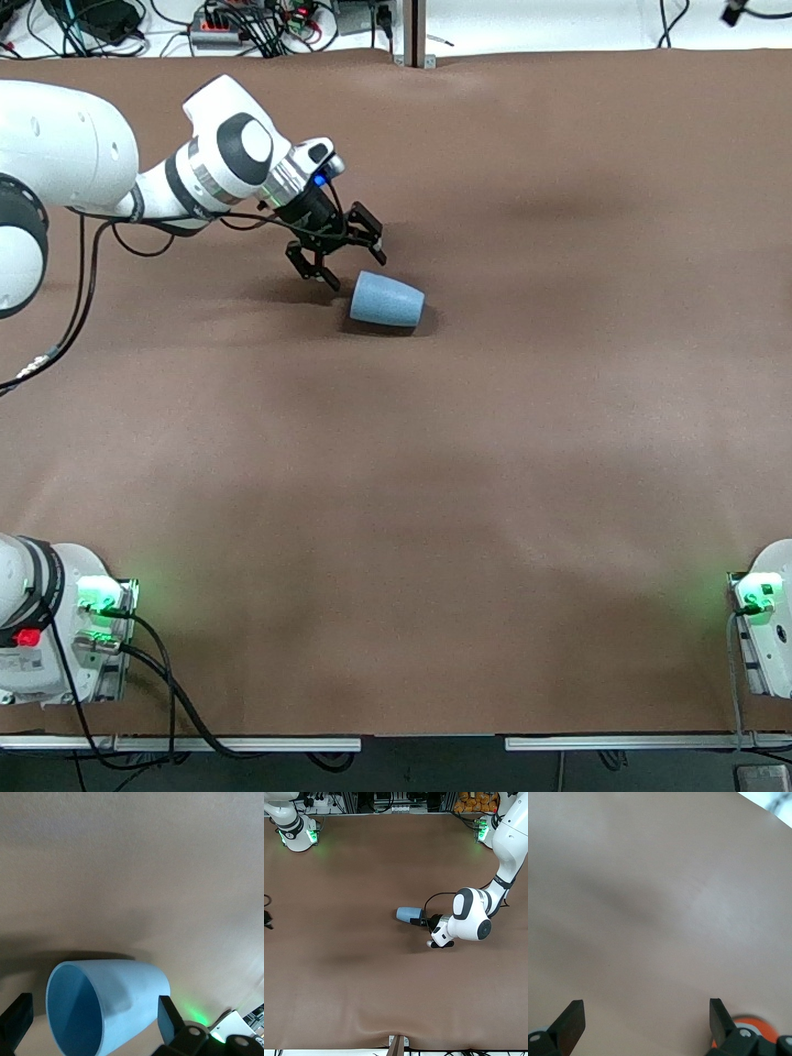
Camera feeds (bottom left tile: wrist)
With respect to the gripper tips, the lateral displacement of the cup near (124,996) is 2.1 centimetres to the right.
